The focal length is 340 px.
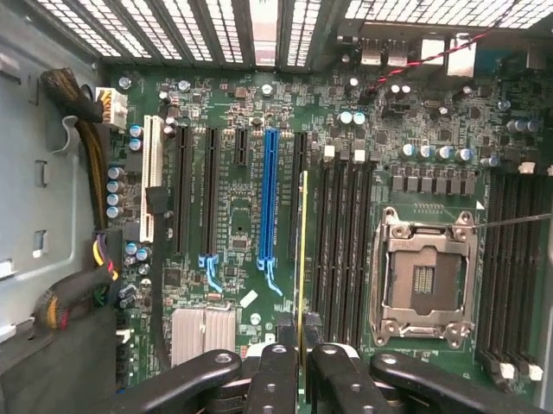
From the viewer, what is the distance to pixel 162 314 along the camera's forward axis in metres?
0.25

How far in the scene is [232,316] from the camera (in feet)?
0.80

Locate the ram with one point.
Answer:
(302, 249)

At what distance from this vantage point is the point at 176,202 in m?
0.24

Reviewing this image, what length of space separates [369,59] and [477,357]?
0.23 m

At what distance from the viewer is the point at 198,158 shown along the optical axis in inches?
9.59

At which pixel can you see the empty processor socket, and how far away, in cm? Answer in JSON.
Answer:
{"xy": [423, 281], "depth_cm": 24.8}

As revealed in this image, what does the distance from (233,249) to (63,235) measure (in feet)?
0.36

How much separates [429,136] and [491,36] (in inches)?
2.75

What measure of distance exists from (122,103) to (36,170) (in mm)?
77

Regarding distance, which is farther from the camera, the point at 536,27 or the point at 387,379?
the point at 536,27

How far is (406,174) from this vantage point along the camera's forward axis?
24.5cm

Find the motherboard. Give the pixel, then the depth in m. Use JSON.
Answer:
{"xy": [234, 216], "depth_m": 0.246}

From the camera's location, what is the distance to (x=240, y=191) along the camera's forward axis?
9.66 inches

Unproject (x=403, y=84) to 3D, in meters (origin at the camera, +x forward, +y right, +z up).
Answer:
(0.240, 0.090, 0.090)

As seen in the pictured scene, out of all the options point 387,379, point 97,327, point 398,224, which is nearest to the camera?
point 387,379

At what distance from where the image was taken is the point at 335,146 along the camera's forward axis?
0.24 meters

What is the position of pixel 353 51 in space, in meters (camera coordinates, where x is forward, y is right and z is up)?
(0.232, 0.054, 0.110)

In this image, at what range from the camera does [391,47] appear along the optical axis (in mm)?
226

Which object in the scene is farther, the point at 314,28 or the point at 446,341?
the point at 446,341
